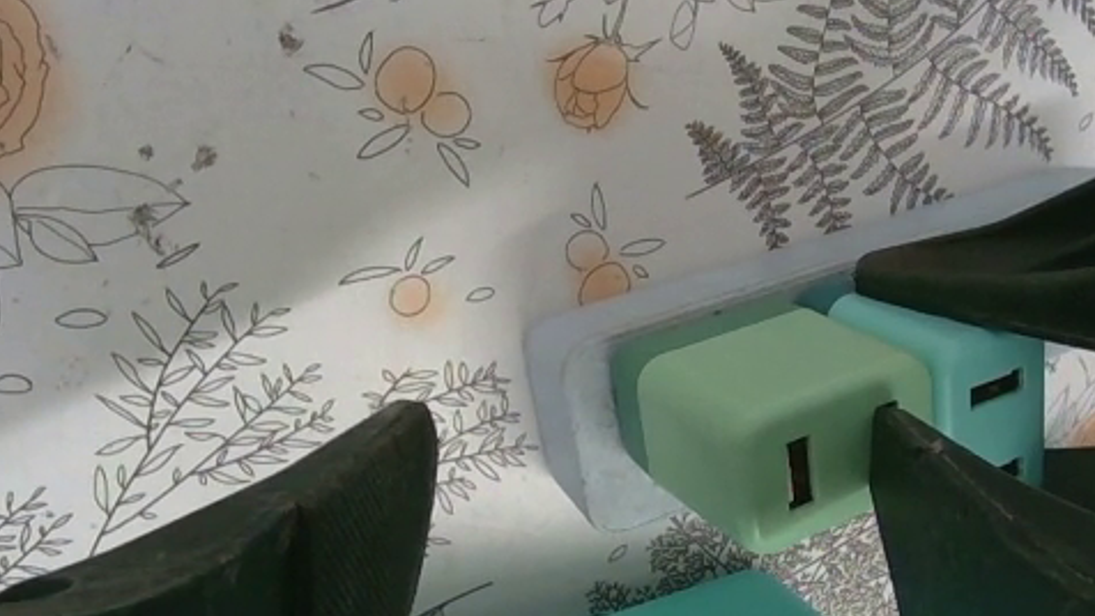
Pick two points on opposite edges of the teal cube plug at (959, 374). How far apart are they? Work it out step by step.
Real span ≈ 4.3 cm
Opposite edges: (832, 311), (1043, 416)
Apparent span = √((1043 − 832)² + (416 − 311)²) = 236 px
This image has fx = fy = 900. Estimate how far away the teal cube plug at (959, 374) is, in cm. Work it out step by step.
Distance = focal length × real span / apparent span = 900 × 4.3 / 236 = 16.4 cm
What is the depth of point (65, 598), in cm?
6.9
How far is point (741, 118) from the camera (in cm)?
20.8
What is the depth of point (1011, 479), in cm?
10.6
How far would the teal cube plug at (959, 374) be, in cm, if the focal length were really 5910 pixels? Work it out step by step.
Distance = focal length × real span / apparent span = 5910 × 4.3 / 236 = 107.7 cm
